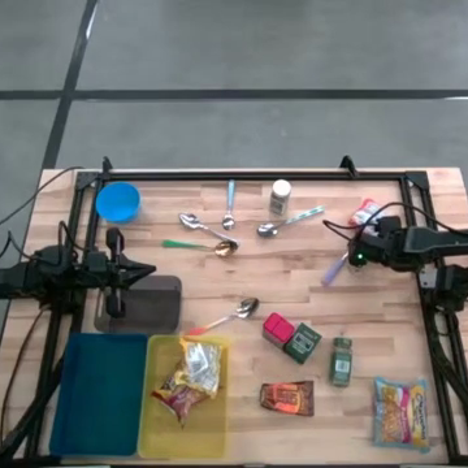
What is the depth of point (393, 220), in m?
0.957
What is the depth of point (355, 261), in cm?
99.5
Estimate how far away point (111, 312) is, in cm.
82.8
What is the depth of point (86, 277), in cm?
85.0
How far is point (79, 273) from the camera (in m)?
0.856
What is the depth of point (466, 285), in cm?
86.6
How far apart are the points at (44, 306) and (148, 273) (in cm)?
25.7
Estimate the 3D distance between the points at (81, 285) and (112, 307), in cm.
9.1
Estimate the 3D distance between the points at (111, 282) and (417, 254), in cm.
61.4
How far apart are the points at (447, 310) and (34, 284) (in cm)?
89.7
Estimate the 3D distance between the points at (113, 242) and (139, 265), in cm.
7.4
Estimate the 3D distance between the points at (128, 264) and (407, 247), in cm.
57.1
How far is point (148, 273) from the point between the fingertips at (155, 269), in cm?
1.6
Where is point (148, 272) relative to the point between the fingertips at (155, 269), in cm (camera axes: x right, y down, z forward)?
-1.2, 0.5, -1.0
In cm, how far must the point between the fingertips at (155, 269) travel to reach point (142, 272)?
2.8
